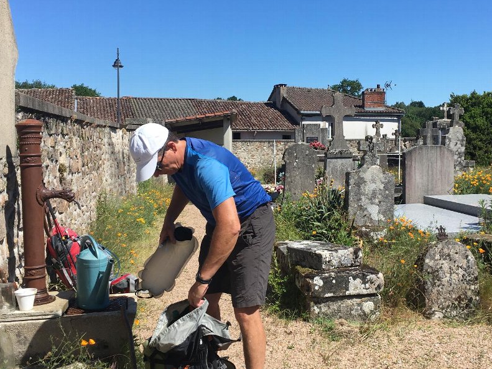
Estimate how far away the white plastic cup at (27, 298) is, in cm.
301.4
